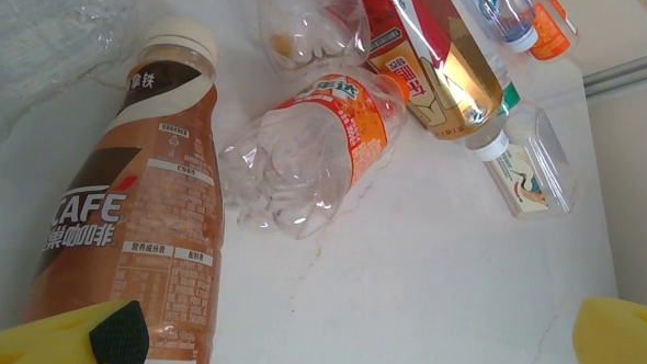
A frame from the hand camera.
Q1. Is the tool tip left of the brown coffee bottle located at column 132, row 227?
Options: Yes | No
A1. No

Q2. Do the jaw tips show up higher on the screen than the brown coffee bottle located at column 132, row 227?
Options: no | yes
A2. no

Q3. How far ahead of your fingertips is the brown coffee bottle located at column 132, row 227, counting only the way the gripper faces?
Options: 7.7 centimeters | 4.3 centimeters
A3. 4.3 centimeters

